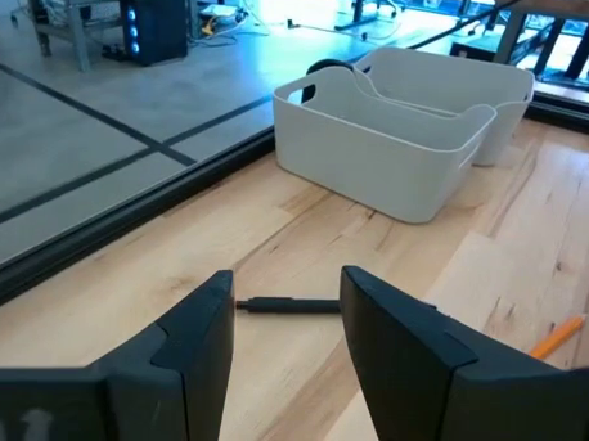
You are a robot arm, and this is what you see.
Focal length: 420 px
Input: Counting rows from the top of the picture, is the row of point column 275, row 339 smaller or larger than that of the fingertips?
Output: Larger
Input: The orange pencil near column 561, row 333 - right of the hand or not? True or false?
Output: True
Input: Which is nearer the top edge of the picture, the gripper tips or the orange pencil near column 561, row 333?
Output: The gripper tips
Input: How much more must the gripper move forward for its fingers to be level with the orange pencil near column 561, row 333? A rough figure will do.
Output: 15 cm
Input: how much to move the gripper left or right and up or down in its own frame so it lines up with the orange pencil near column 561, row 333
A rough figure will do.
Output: Right by 21 cm, then down by 12 cm
